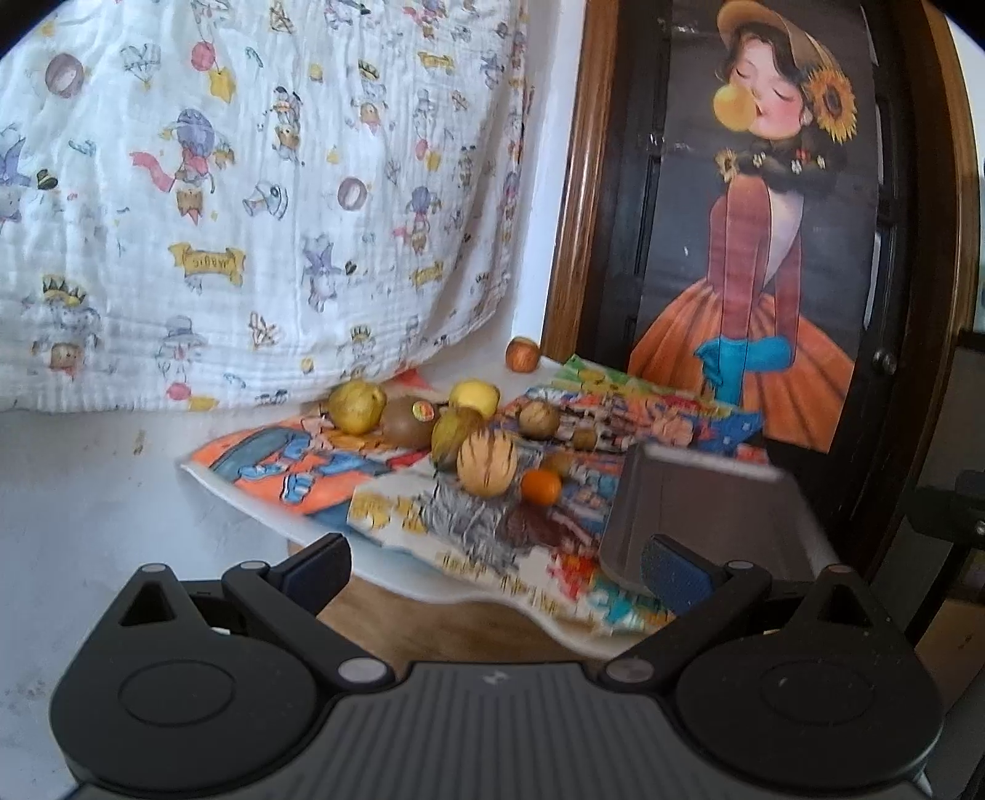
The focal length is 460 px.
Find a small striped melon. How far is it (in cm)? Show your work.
Position in the image: (487, 456)
Edges: (482, 496), (492, 431)
Apparent span = √((492 − 482)² + (496 − 431)²) = 66 px
Real span ≈ 5.1 cm
Distance = focal length × real span / apparent span = 460 × 5.1 / 66 = 35.5 cm
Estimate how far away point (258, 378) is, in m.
0.35
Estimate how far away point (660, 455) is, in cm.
50.0
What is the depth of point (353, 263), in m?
0.42
